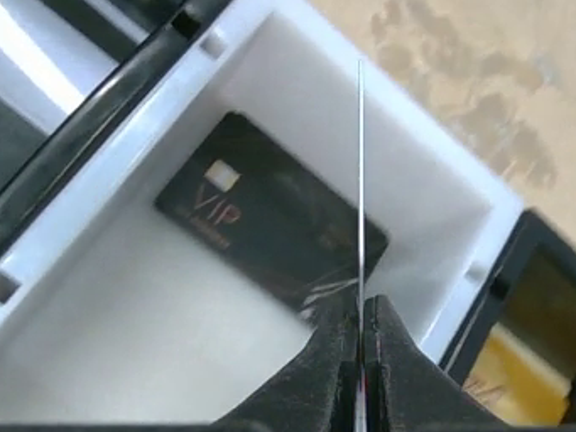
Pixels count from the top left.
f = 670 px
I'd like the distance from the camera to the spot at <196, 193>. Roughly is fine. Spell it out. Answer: two hundred seventy millimetres
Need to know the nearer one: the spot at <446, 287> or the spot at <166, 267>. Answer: the spot at <446, 287>
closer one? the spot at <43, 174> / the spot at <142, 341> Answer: the spot at <43, 174>
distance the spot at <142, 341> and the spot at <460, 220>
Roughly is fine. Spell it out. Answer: one hundred twenty-seven millimetres
